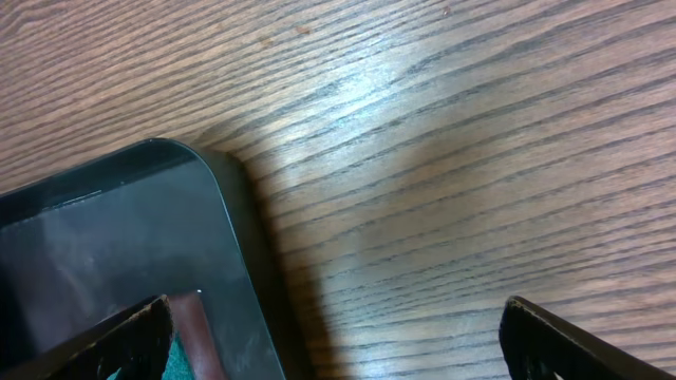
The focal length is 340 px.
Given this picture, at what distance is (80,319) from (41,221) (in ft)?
0.204

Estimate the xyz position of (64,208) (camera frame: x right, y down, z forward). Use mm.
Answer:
(-152, 11, 191)

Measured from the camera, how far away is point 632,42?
137 millimetres

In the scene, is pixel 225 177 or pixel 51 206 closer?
pixel 225 177

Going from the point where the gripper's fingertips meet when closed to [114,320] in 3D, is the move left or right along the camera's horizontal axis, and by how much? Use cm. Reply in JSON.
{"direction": "left", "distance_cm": 4.9}

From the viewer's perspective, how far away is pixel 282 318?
16.2 cm

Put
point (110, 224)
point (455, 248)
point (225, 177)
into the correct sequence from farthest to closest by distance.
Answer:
point (110, 224), point (455, 248), point (225, 177)

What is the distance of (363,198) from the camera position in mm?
165

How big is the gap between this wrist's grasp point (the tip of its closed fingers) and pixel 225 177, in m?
0.075

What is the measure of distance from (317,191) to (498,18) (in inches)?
4.30

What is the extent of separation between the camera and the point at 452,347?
170mm

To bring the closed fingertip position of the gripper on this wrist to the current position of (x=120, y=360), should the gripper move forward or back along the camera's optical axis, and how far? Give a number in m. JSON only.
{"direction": "back", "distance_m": 0.021}

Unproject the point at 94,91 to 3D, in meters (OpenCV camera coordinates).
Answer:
(-0.128, -0.052, 0.180)

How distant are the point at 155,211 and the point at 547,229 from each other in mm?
194

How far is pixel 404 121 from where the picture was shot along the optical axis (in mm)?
156

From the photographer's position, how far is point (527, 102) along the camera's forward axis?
0.146 meters

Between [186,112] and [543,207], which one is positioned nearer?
[543,207]

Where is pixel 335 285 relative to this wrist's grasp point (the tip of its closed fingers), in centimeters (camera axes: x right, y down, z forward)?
(0.0, 1.4, 8.0)

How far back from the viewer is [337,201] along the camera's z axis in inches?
6.59

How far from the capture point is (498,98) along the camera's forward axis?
14.8 cm

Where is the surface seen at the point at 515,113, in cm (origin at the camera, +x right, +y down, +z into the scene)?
(7.9, -3.3, 14.8)

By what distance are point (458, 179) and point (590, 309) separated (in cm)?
8.5

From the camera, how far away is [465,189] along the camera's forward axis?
0.513 ft

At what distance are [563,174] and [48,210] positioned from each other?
267mm

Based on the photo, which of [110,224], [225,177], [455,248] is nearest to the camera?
[225,177]

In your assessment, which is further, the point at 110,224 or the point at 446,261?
the point at 110,224

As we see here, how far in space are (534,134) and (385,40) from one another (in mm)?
77
